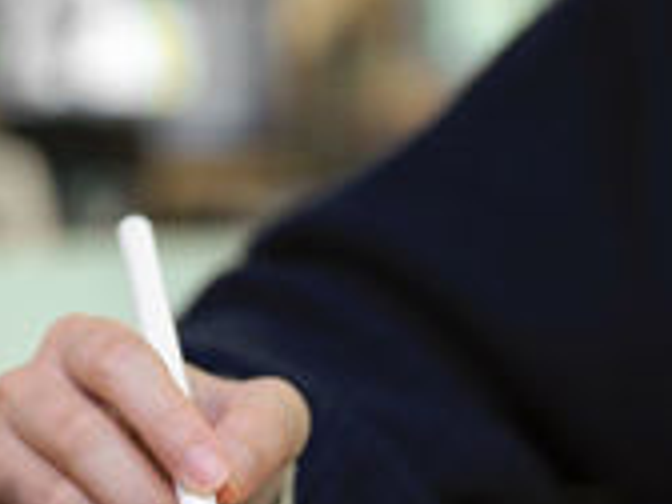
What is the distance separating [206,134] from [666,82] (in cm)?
309

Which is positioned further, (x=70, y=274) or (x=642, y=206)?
(x=70, y=274)

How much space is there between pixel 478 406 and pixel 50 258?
0.51m

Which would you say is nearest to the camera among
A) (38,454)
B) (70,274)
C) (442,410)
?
(38,454)

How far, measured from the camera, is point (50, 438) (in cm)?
83

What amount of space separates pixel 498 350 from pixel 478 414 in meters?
0.07

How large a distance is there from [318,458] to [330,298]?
0.22 meters

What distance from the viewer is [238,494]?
0.83 meters

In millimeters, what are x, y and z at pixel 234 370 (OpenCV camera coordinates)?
(-38, 44, 996)

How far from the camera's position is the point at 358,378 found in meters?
1.11

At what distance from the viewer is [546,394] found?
1.23 metres

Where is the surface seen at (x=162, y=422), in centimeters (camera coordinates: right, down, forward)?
(-5, 5, 80)

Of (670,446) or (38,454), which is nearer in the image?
(38,454)

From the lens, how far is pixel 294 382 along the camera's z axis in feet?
3.21

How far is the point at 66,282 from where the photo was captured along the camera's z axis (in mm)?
1587

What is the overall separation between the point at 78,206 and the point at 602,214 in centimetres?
287

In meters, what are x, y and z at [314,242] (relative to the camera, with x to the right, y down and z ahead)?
(-0.01, 0.00, 1.23)

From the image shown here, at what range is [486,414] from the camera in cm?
117

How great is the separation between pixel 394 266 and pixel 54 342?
1.20 feet

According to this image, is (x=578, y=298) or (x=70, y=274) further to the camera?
(x=70, y=274)

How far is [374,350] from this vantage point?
1158 millimetres

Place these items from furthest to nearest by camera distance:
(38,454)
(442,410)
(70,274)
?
1. (70,274)
2. (442,410)
3. (38,454)

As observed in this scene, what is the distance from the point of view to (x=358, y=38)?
4.71 metres
